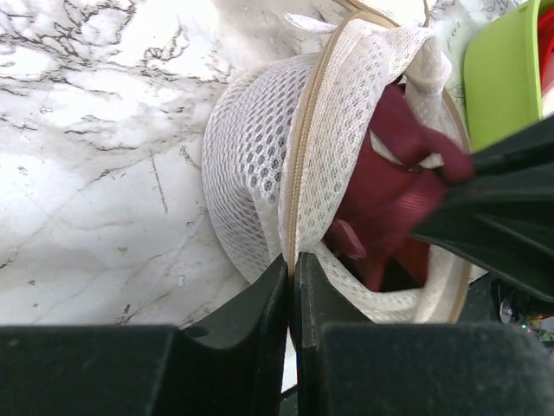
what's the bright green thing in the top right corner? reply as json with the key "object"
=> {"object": "container"}
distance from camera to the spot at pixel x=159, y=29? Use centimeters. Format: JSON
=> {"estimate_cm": 20}
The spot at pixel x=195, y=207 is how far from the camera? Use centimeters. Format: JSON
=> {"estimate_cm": 20}
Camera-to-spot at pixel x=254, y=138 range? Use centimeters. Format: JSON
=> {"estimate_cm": 14}
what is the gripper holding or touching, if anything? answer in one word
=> bag
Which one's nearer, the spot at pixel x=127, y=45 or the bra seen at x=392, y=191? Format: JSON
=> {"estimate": "bra seen at x=392, y=191"}
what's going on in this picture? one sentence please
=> a robot gripper is at an open white mesh laundry bag with dark red fabric inside, on a white marble-patterned surface with a bright green container nearby.
